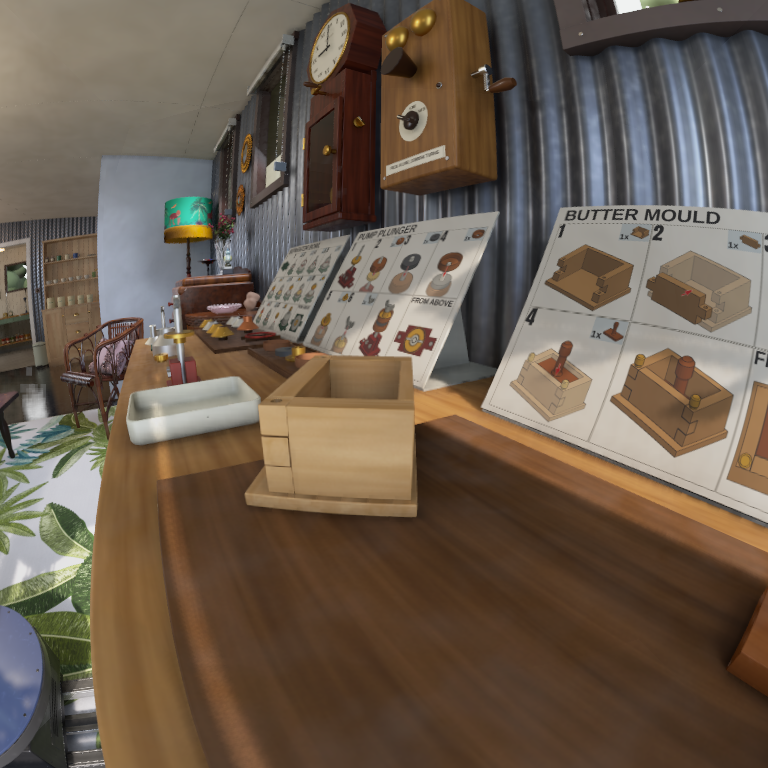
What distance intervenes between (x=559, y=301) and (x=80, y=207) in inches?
238.01

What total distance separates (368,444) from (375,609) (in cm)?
9.4

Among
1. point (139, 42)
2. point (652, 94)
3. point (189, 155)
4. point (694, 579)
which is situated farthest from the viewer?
point (189, 155)

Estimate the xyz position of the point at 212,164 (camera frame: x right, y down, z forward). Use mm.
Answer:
(-1585, -2028, 2830)

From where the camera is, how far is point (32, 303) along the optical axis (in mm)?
4051

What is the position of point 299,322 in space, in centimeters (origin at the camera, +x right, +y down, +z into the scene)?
(-20.8, -15.2, 90.6)

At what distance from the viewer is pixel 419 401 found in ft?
1.558

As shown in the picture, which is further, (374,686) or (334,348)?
(334,348)

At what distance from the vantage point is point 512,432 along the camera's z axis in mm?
377

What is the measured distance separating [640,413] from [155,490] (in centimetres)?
42.0

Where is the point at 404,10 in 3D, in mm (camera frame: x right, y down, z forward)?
(54, -988, 648)

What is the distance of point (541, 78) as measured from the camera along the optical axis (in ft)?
1.494

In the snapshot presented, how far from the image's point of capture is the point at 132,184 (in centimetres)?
246.9

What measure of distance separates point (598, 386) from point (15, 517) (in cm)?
220.7

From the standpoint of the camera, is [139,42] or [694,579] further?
[139,42]

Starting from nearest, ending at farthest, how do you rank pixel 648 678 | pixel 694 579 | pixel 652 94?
pixel 648 678 → pixel 694 579 → pixel 652 94

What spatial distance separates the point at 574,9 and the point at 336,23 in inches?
29.24

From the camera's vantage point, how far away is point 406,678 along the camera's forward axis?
115 millimetres

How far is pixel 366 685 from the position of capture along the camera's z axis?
4.40 inches

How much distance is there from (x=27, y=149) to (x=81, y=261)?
3.372m

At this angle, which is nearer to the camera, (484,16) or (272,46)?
(484,16)

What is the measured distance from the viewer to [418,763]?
79 mm

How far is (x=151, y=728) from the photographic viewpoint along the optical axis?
0.268ft
